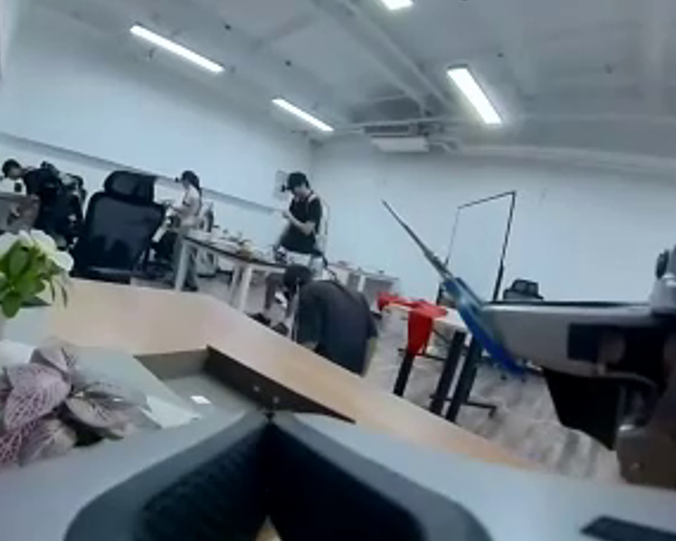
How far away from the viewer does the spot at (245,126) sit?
I'd estimate 556.5 centimeters.
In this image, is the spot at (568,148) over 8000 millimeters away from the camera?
No.
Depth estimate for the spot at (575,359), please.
17.3 centimeters.
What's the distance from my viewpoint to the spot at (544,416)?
The spot at (544,416) sits about 295.9 centimeters away.
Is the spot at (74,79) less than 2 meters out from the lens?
No.
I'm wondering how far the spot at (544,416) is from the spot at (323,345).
Somewhere around 242.7 centimeters.
